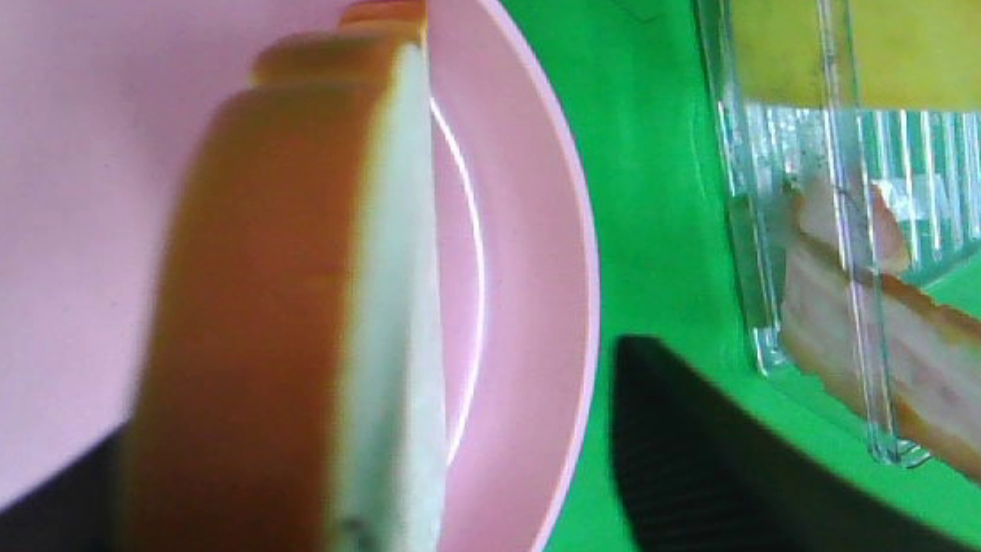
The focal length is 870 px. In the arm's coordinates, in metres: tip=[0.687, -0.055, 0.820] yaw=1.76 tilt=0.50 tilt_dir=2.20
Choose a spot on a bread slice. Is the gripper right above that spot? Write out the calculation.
Bread slice: at (281, 371)
Going straight down, the gripper lands at: (254, 260)
Offset right in the image ≈ -0.035 m, ignoring height (the point only appears right of the landing spot because of the viewpoint)
Offset up in the image ≈ 0.025 m, ignoring height (the point only appears below the landing spot because of the viewpoint)
Image right, in the arm's axes = (cos(yaw), sin(yaw)) = (cos(1.76), sin(1.76)) = (-0.188, 0.982)
Image up, in the arm's axes = (-sin(yaw), cos(yaw)) = (-0.982, -0.188)
Move = offset right × image right + offset up × image up = -0.035 × (-0.188, 0.982) + 0.025 × (-0.982, -0.188) = (-0.018, -0.039) m
Target = tip + move = (0.687, -0.055) + (-0.018, -0.039) = (0.669, -0.094) m
Distance to move = √((-0.018)² + (-0.039)²) = 0.043 m
Lined up (within 0.02 m)? 0.043 ≥ 0.02, so no
